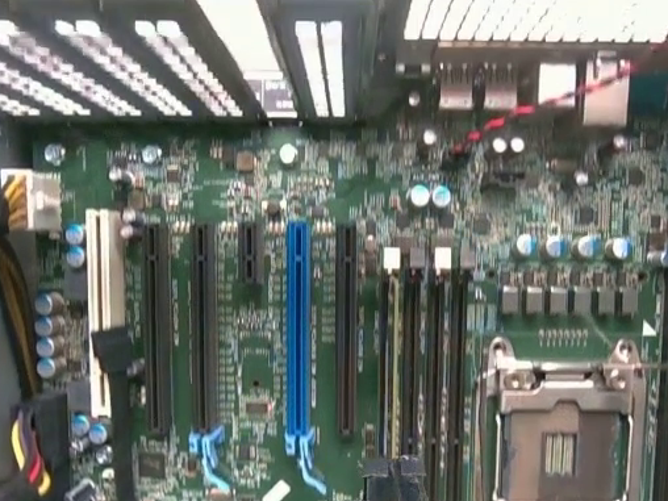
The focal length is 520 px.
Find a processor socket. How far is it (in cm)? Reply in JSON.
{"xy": [571, 417], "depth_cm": 22.9}
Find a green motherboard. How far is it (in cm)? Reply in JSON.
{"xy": [366, 257], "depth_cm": 22.6}
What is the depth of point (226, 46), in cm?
14.4
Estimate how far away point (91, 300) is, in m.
0.212
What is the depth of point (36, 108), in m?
0.199
